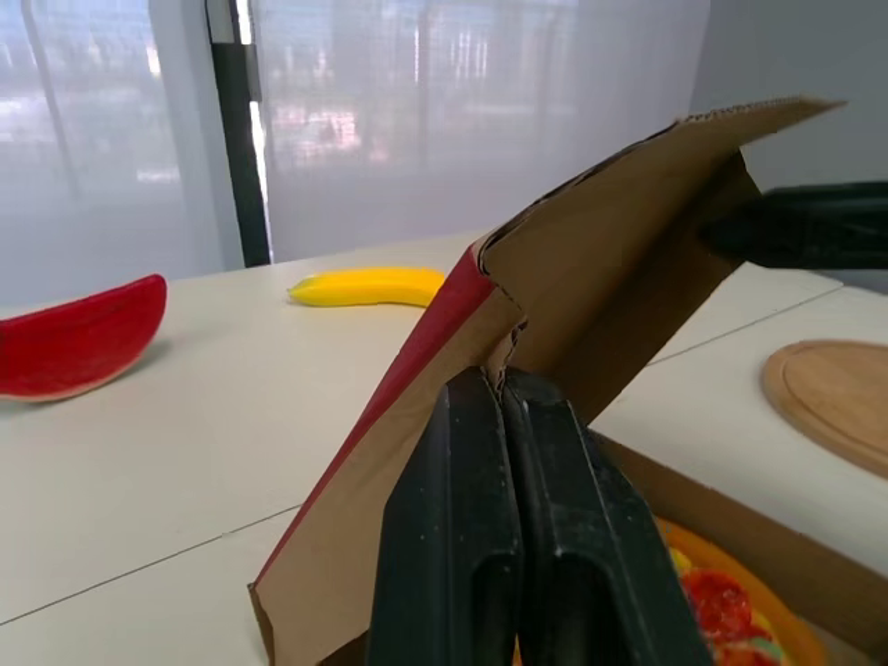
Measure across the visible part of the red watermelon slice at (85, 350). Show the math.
True size ≈ 6.3 cm
Endpoints: (71, 302), (97, 386)
Size in the image = √((97 − 71)² + (386 − 302)²) = 88 px
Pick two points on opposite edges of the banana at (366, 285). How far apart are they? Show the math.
True size ≈ 3.7 cm
Endpoints: (366, 268), (366, 304)
Size in the image = 304 − 268 = 36 px
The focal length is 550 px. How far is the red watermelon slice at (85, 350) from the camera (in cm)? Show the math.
Distance from the camera = focal length × true size / size in the image = 550 × 6.3 / 88 = 39.4 cm
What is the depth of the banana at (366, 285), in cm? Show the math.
Distance from the camera = focal length × true size / size in the image = 550 × 3.7 / 36 = 56.5 cm
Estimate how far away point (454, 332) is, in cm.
9.5
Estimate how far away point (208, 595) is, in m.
0.252
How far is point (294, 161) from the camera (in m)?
0.820
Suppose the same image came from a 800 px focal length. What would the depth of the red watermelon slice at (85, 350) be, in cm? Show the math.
Distance from the camera = focal length × true size / size in the image = 800 × 6.3 / 88 = 57.3 cm
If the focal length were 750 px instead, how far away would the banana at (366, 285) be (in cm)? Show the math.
Distance from the camera = focal length × true size / size in the image = 750 × 3.7 / 36 = 77.1 cm
